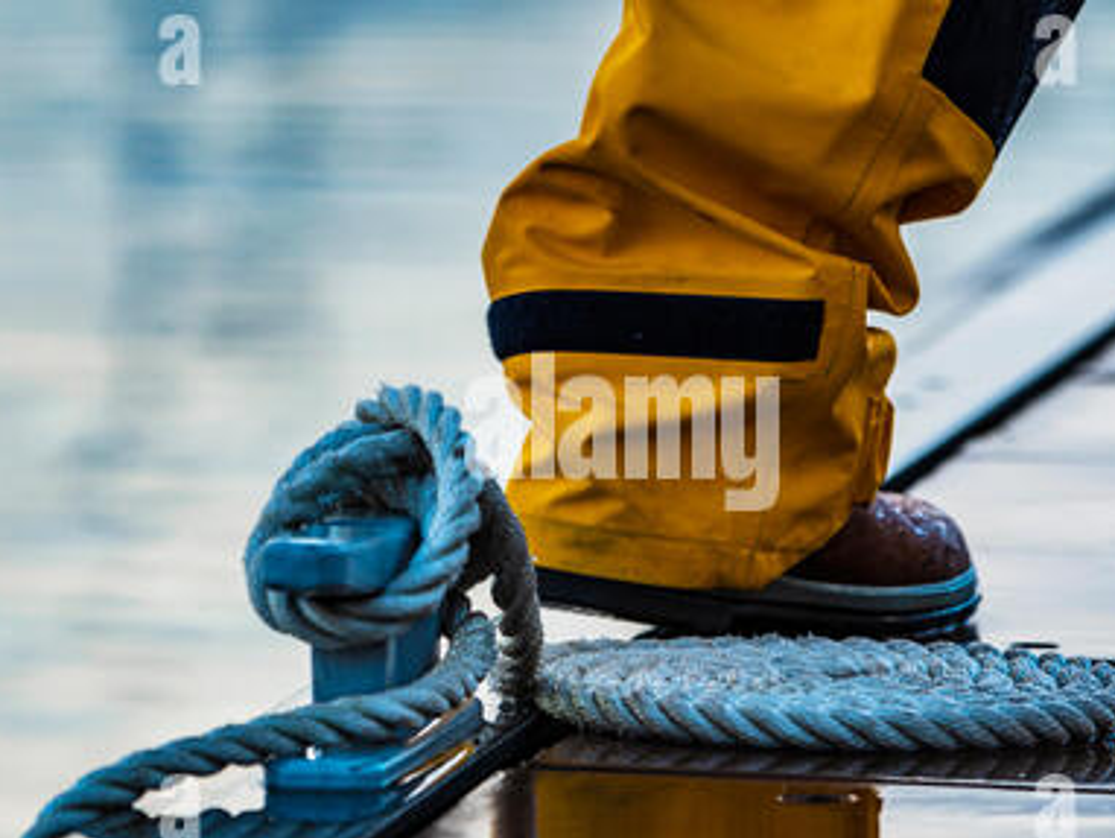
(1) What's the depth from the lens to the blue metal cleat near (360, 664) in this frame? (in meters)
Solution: Looks like 2.25 m.
